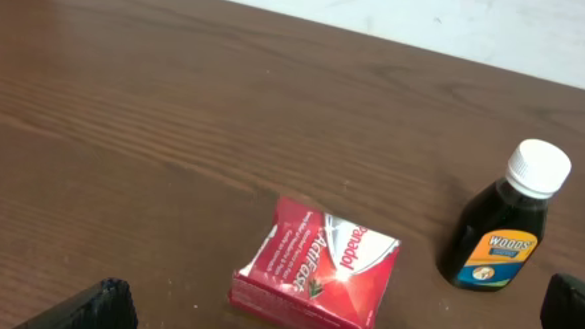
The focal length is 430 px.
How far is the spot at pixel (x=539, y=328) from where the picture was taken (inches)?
10.7
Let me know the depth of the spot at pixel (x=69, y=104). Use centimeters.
40.3
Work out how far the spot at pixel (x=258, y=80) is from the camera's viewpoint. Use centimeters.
47.1
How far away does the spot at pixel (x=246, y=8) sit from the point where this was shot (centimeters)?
61.6
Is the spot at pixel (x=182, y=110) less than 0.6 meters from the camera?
Yes.
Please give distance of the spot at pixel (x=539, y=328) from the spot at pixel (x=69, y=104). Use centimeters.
41.8
